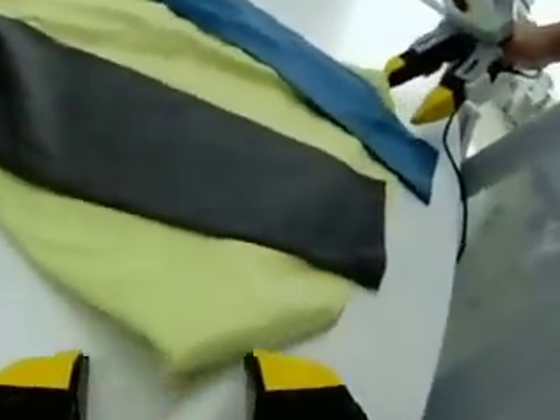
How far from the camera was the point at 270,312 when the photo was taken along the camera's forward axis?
0.524ft

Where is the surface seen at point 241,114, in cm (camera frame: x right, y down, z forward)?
(-2.4, -6.4, 24.6)

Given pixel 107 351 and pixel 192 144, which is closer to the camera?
pixel 107 351

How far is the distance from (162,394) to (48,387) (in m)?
0.05

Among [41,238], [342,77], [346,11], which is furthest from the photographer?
[346,11]

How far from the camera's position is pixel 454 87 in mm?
326

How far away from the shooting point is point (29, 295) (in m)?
0.12

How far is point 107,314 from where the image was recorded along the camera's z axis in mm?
127

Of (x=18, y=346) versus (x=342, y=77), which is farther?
(x=342, y=77)

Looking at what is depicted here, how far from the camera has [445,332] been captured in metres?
0.21

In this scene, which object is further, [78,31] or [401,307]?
[78,31]

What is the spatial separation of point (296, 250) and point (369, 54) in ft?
1.28

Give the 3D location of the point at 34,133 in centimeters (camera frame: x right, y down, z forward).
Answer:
(-11.5, -3.6, 14.9)

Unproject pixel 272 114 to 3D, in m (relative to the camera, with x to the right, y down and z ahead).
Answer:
(-0.004, -0.067, 0.261)

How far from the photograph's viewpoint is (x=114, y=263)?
5.48 inches

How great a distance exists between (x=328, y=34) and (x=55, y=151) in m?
0.41

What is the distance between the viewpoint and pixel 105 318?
12.6 cm

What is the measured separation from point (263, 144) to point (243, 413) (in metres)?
0.16

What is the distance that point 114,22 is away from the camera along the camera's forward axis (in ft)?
0.80

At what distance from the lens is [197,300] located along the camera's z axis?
146 mm

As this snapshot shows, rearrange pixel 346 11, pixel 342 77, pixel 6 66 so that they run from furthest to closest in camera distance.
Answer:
pixel 346 11, pixel 342 77, pixel 6 66

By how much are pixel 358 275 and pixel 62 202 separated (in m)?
0.15

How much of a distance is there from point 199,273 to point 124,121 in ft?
0.32
